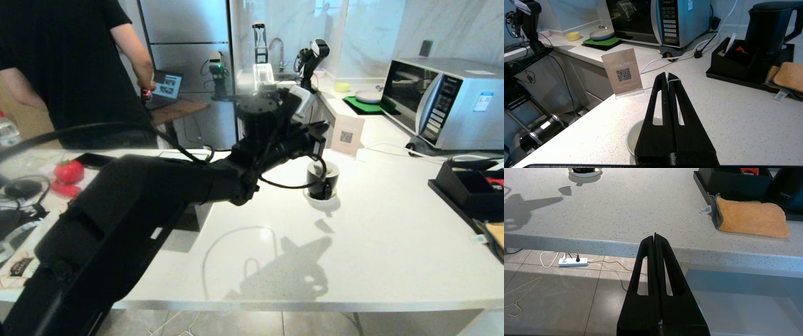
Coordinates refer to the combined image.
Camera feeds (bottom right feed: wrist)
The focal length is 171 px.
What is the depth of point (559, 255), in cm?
137.4
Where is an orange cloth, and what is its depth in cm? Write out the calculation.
Position in the image: (751, 217)
Endpoints: (712, 210), (787, 224)
Size in the image = √((787 − 712)² + (224 − 210)²) = 76 px
Real size ≈ 15.1 cm
Distance = focal length × real size / size in the image = 171 × 15.1 / 76 = 34.0 cm
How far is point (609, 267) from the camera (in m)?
1.321
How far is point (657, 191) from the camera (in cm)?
45.5
